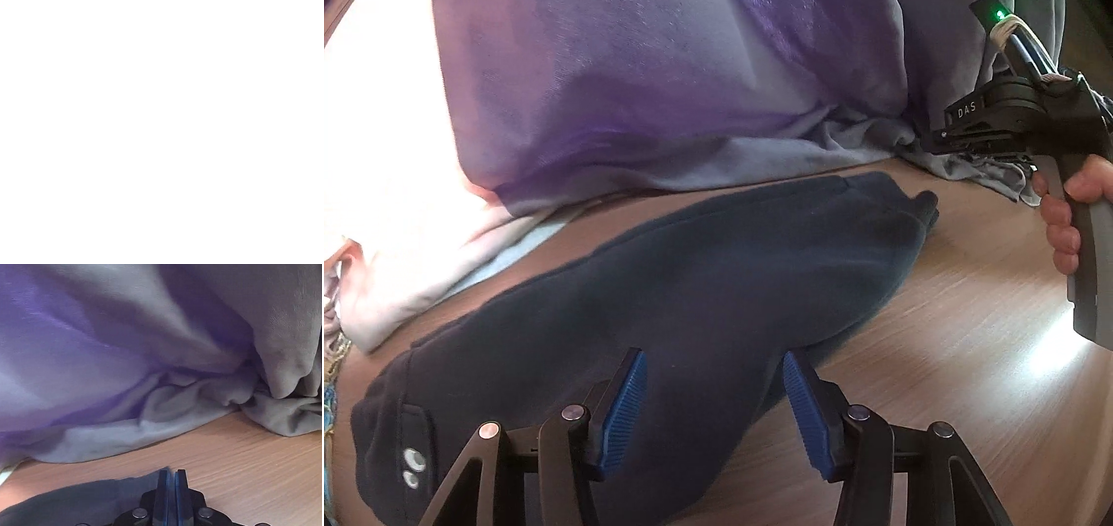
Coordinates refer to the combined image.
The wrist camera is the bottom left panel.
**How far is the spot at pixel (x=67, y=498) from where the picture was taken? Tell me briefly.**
6.9 inches from the camera.

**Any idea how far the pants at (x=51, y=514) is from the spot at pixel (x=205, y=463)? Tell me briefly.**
I'd say 7.6 inches.

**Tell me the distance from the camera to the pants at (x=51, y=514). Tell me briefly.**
Around 6.1 inches.

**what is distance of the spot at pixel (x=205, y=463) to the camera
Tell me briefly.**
I'd say 8.2 inches.

